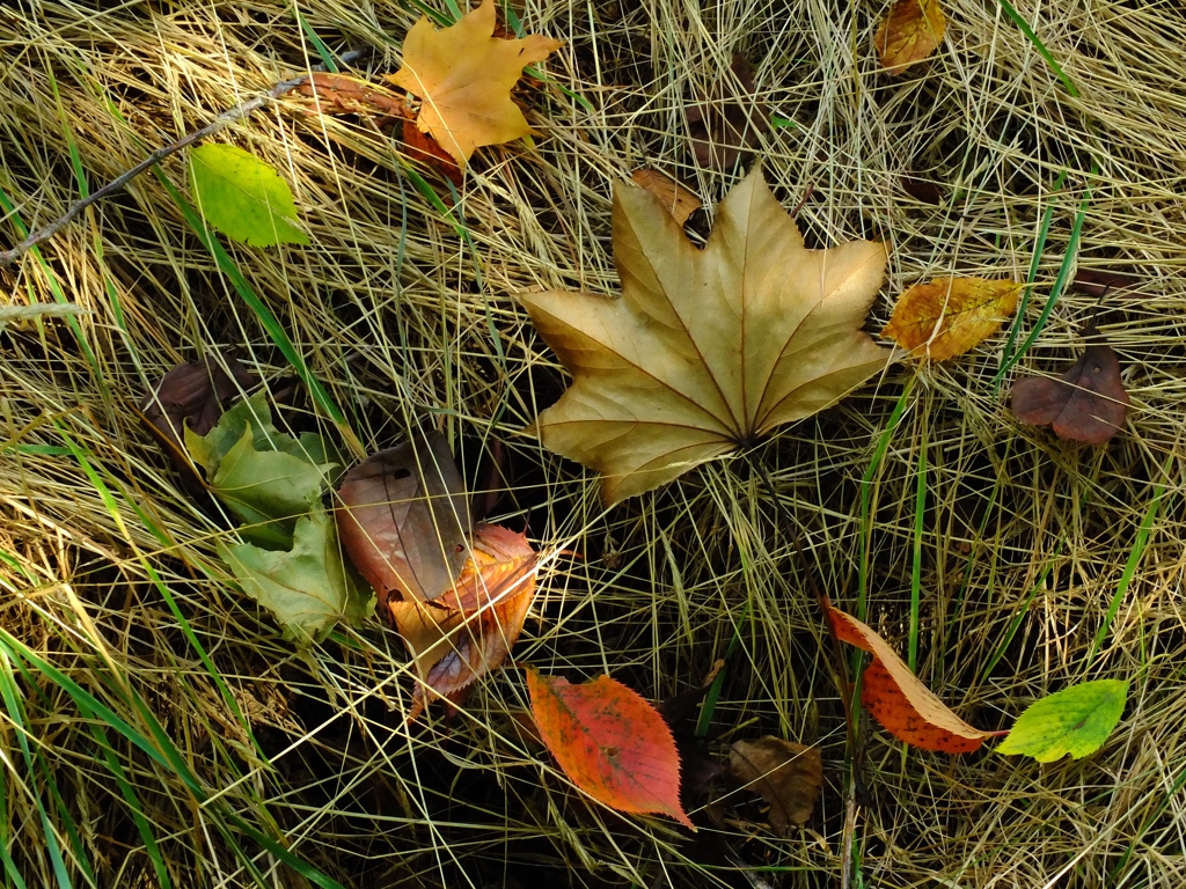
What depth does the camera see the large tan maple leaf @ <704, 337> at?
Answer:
Around 51.8 centimeters.
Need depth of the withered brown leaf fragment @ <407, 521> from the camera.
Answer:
Around 52.0 centimeters.
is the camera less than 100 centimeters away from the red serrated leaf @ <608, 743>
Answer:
Yes.
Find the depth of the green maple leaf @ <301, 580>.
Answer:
Around 50.8 centimeters.
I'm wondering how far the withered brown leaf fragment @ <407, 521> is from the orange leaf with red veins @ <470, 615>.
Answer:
Around 4.5 centimeters.
